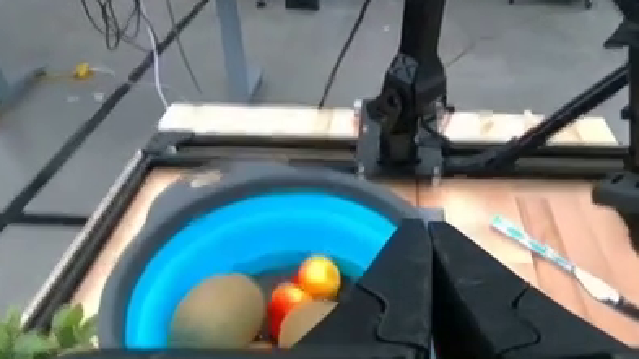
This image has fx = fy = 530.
Which is the more distant of the light-blue handle at pixel x=556, y=260 and pixel x=397, y=207? Answer in a sentence.
When the light-blue handle at pixel x=556, y=260 and pixel x=397, y=207 are compared by camera distance, the farther is the light-blue handle at pixel x=556, y=260.
Which is the more distant of pixel x=62, y=73 and pixel x=353, y=250? Answer in a sentence.
When pixel x=62, y=73 and pixel x=353, y=250 are compared by camera distance, the farther is pixel x=62, y=73.
Which is the more distant of pixel x=516, y=88 and pixel x=330, y=142? Answer in a sentence.
When pixel x=516, y=88 and pixel x=330, y=142 are compared by camera distance, the farther is pixel x=516, y=88.
Which is the more distant of pixel x=499, y=343 and pixel x=499, y=150? Answer in a sentence.
When pixel x=499, y=343 and pixel x=499, y=150 are compared by camera distance, the farther is pixel x=499, y=150.
Find the real distance, not the image one, between the light-blue handle at pixel x=556, y=260 and pixel x=499, y=150. (Unit: inches) Answer in a sentence.
The vector from the light-blue handle at pixel x=556, y=260 to pixel x=499, y=150 has a length of 7.5 inches.
If you measured straight from pixel x=499, y=343 to pixel x=397, y=207 with a ruler, what would you get (inches)? Tell me briefly.
Pixel x=499, y=343 and pixel x=397, y=207 are 12.1 inches apart.
Distance from pixel x=330, y=142 to pixel x=516, y=88 (inches)? Tell me briefly.
The straight-line distance between pixel x=516, y=88 and pixel x=330, y=142 is 86.4 inches.
How far do you reckon pixel x=62, y=73 is from pixel x=353, y=250 (inches)? Answer in a sentence.
Measured in 3D, the distance from pixel x=62, y=73 to pixel x=353, y=250 is 122.8 inches.
